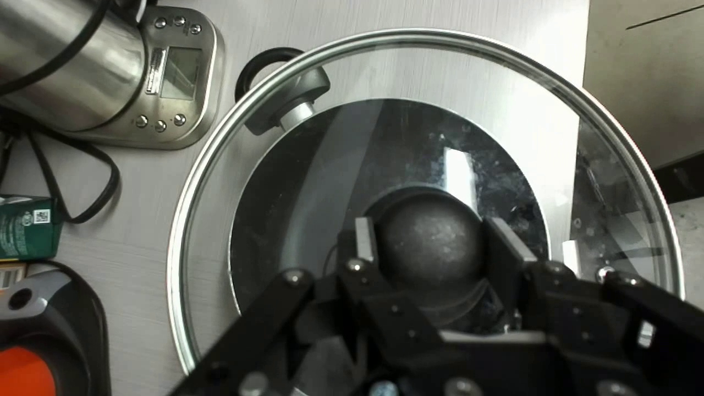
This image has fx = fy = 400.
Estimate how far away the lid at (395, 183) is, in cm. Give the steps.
Actual size ≈ 25.2 cm
Opposite edges: (174, 218), (635, 147)
Apparent size = √((635 - 174)² + (218 - 147)²) = 466 px
Distance from the camera = focal length · actual size / apparent size = 400 · 25.2 / 466 = 21.6 cm
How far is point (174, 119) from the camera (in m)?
0.455
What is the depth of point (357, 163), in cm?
23.4
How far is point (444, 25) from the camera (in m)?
0.450
